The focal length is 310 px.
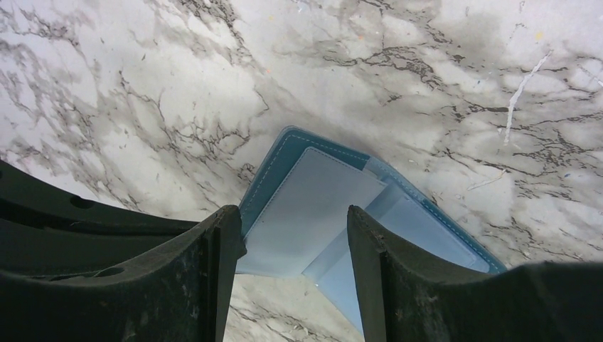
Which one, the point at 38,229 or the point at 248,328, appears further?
the point at 248,328

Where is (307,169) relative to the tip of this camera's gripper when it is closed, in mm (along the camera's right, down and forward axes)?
(7, -20, 3)

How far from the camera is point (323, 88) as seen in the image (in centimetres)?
18.8

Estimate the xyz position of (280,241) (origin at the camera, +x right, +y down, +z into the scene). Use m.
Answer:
(-0.013, 0.039, 0.178)

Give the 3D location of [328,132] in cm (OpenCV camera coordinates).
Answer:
(1.6, -2.5, 19.4)

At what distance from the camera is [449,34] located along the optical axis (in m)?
0.151

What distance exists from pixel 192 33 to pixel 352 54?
4.89 inches

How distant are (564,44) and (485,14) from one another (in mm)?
35

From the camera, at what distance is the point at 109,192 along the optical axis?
328 mm

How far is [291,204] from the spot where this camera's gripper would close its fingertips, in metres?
0.014

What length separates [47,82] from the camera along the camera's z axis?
0.331 meters

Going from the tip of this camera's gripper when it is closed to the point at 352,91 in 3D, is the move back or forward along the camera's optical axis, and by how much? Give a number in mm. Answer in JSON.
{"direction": "forward", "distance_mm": 31}

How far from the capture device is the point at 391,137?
0.579ft

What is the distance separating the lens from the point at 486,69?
14.8 cm

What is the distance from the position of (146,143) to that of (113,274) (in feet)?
0.775

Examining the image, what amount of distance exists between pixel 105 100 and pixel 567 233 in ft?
1.187

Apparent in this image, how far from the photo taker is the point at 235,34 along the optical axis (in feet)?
0.682

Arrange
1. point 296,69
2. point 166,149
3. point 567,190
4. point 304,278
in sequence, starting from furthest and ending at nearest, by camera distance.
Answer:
point 166,149 > point 304,278 > point 296,69 > point 567,190

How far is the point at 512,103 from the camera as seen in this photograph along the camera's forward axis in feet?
0.480

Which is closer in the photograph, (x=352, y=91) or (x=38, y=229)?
(x=38, y=229)

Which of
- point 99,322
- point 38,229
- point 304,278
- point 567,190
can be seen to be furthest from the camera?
point 304,278

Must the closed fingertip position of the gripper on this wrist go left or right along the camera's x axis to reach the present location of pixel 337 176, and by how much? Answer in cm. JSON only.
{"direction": "right", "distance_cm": 2.3}

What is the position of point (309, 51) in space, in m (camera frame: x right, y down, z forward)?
(0.004, -0.073, 0.187)

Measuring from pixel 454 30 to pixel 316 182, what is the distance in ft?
0.330

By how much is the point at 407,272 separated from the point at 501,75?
0.126 metres

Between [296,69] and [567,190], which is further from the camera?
[296,69]

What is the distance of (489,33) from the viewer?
14.4cm
